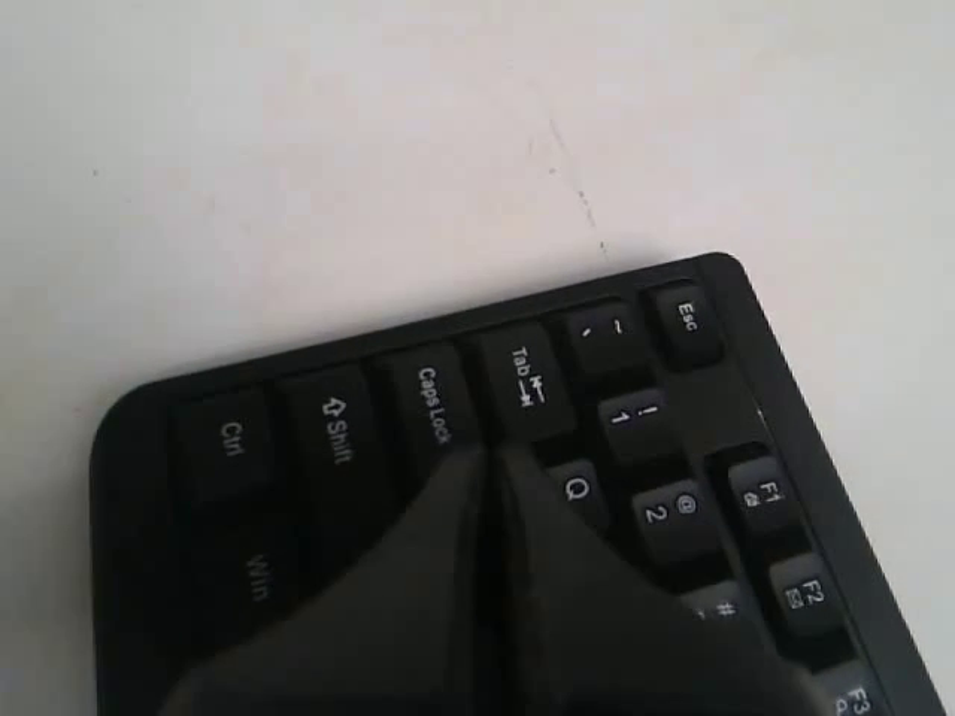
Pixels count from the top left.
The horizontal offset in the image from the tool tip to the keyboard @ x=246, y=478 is 1.7 inches to the left.
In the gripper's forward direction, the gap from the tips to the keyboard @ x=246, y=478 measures 0.6 inches.
